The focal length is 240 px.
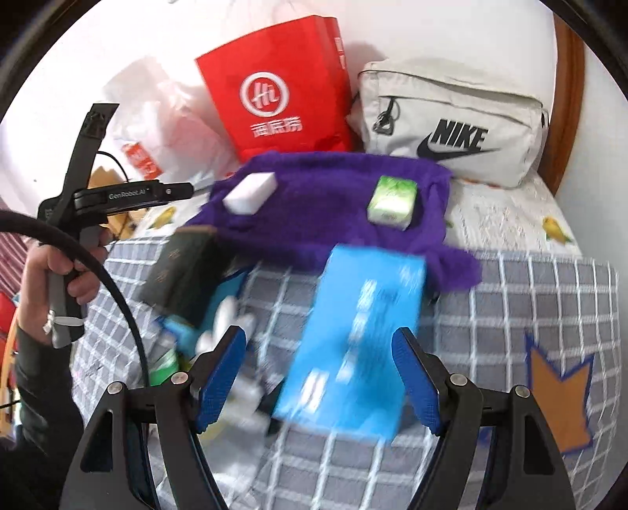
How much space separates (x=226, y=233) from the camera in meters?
0.30

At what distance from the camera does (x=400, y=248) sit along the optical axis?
0.878 feet

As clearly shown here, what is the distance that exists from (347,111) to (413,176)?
6.66 inches

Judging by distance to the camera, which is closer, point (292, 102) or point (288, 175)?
point (292, 102)

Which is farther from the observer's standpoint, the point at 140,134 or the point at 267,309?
the point at 140,134

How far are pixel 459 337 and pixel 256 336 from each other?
0.691 feet

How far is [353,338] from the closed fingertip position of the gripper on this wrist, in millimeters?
50

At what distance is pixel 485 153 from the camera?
0.920 ft

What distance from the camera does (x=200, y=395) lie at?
0.06 m

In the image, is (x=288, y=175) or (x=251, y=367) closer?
(x=251, y=367)

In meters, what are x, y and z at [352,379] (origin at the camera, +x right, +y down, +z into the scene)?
(0.023, 0.077, 0.152)

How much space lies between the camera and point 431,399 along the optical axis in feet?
0.22

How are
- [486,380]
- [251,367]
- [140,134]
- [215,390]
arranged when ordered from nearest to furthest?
[215,390]
[486,380]
[251,367]
[140,134]

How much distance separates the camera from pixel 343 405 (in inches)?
5.66

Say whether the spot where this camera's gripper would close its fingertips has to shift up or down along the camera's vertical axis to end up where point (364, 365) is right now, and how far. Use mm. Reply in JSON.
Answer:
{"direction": "down", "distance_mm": 32}

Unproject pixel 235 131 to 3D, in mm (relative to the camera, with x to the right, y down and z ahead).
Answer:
(-161, -262, 393)

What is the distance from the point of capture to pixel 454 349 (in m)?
0.20

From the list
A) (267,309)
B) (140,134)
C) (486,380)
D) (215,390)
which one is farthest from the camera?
(140,134)

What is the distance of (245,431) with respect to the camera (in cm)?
18.7

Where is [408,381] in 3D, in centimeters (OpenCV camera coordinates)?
(3.8, 4.9, 9.0)

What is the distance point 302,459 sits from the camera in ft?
0.54

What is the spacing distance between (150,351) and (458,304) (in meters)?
0.38

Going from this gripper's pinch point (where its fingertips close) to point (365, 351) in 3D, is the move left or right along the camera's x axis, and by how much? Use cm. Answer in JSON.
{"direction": "right", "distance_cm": 3.2}

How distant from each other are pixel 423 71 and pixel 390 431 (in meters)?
0.44

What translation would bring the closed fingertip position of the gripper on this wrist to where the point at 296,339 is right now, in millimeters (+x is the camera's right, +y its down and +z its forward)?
(-25, 39, 111)

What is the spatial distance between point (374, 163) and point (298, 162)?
134 millimetres

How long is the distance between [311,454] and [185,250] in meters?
0.26
